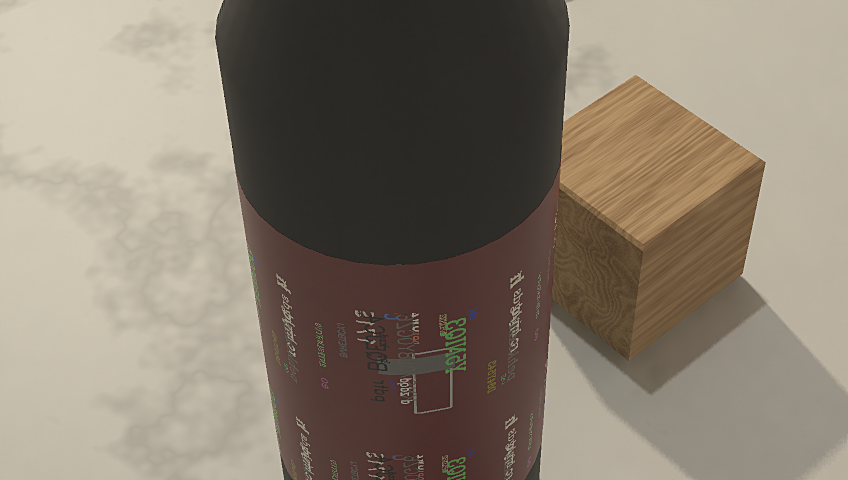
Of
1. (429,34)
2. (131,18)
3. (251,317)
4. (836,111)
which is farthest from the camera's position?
(131,18)

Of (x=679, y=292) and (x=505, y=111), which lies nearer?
(x=505, y=111)

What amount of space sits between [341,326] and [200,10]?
1.007ft

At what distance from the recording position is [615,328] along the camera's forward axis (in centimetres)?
49.2

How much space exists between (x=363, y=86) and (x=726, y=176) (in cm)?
20.8

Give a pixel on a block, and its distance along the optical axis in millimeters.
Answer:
(648, 215), 465 millimeters

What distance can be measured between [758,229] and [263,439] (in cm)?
18.9

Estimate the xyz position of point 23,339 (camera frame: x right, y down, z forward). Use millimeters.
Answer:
(-134, 33, 509)

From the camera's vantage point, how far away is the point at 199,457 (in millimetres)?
476

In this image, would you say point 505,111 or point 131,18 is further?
point 131,18

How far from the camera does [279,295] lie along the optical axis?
355mm

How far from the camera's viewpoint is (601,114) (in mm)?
495

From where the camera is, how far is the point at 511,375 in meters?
0.375

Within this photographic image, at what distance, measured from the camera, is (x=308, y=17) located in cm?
29.5

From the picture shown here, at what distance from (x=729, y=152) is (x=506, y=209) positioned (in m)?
0.175

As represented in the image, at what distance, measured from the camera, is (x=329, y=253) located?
33.0cm

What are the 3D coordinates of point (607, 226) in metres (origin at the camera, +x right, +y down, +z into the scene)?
(0.056, -0.004, 0.465)

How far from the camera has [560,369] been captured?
49.6cm
